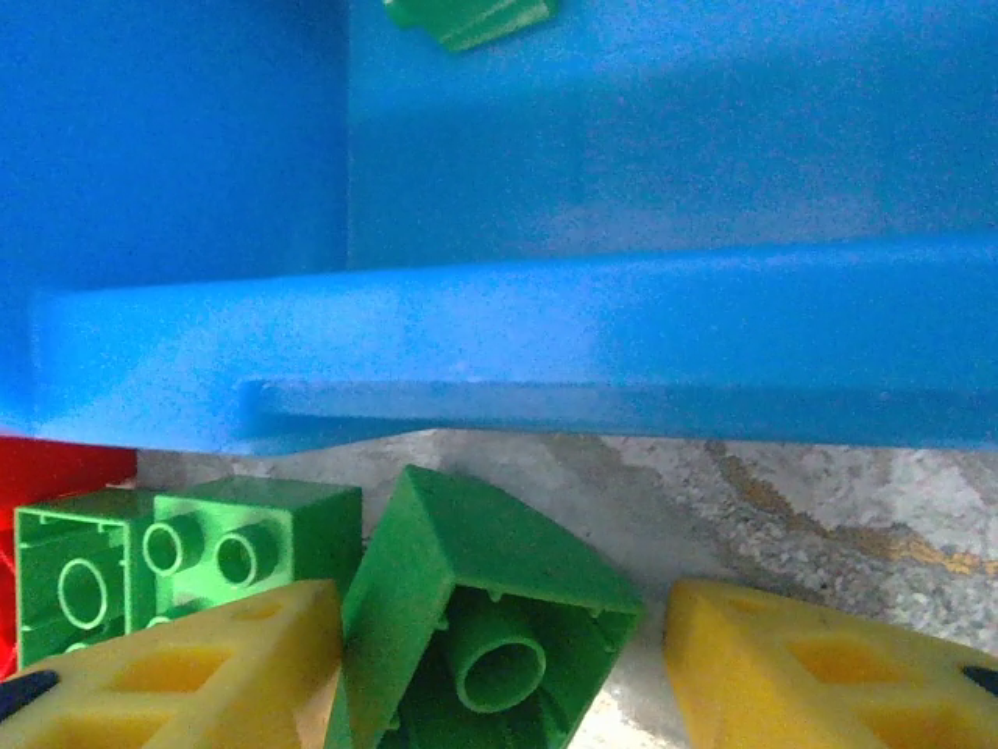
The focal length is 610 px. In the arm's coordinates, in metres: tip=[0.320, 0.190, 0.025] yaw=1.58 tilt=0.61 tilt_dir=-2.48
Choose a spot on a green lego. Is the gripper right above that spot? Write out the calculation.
Green lego: pixel (487, 623)
Spot straight below the gripper: (508, 605)
Offset right in the picture ≈ 0.002 m
Offset up in the picture ≈ 0.002 m
Picture right, in the arm's axes = (cos(yaw), sin(yaw)) = (cos(1.58), sin(1.58)) = (-0.009, 1.000)
Picture up, in the arm's axes = (-sin(yaw), cos(yaw)) = (-1.000, -0.009)
Move = offset right × picture right + offset up × picture up = 0.002 × (-0.009, 1.000) + 0.002 × (-1.000, -0.009) = (-0.002, 0.002) m
Goal = tip + move = (0.320, 0.190) + (-0.002, 0.002) = (0.318, 0.192) m
Distance to move = √((-0.002)² + 0.002²) = 0.003 m
Lined up (within 0.02 m)? 0.003 < 0.02, so yes
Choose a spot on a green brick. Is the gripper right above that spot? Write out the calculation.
Green brick: pixel (230, 539)
Spot straight below the gripper: (508, 605)
Offset right in the picture ≈ -0.044 m
Offset up in the picture ≈ 0.010 m
Picture right, in the arm's axes = (cos(yaw), sin(yaw)) = (cos(1.58), sin(1.58)) = (-0.009, 1.000)
Picture up, in the arm's axes = (-sin(yaw), cos(yaw)) = (-1.000, -0.009)
Move = offset right × picture right + offset up × picture up = -0.044 × (-0.009, 1.000) + 0.010 × (-1.000, -0.009) = (-0.010, -0.044) m
Goal = tip + move = (0.320, 0.190) + (-0.010, -0.044) = (0.310, 0.146) m
Distance to move = √((-0.010)² + (-0.044)²) = 0.045 m
Lined up (within 0.02 m)? 0.045 ≥ 0.02, so no
